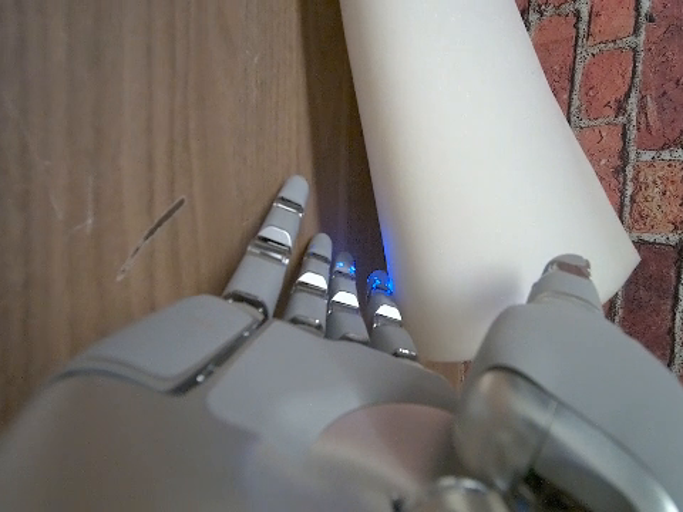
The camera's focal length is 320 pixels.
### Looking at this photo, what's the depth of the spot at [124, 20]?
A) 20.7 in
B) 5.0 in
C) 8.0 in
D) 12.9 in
B)

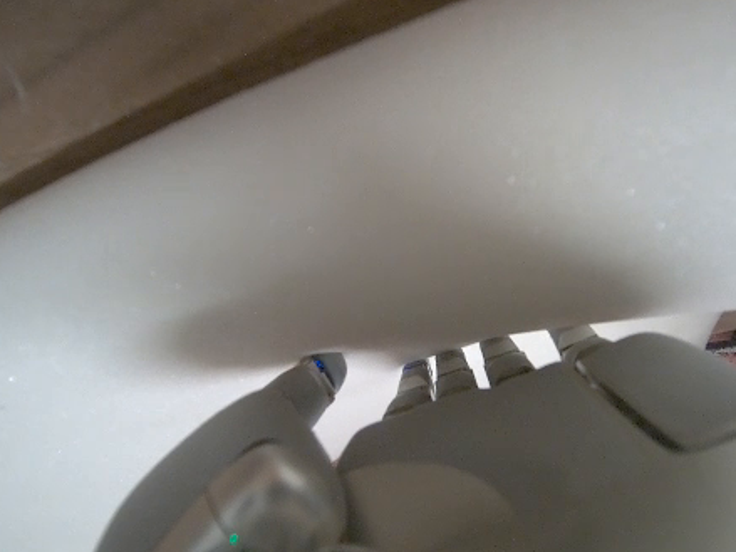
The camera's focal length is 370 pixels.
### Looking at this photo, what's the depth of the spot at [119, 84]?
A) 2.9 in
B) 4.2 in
A)

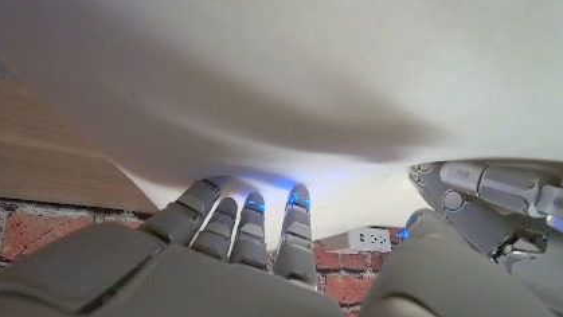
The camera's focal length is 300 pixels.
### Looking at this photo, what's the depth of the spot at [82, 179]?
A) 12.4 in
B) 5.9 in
A)

